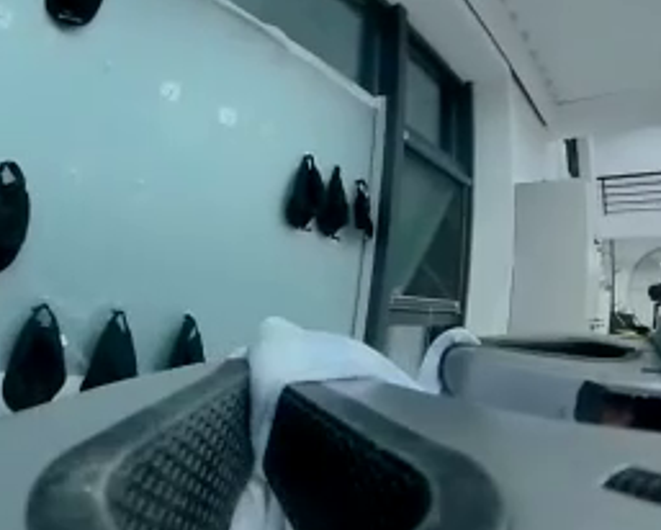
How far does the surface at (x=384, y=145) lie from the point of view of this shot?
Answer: ~1714 mm
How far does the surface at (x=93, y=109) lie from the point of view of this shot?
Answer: ~802 mm
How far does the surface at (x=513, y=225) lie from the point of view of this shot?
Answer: ~2238 mm
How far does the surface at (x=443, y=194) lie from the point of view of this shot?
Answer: ~2289 mm
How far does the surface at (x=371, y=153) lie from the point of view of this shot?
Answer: ~1722 mm
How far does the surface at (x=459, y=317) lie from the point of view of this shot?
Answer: ~2366 mm
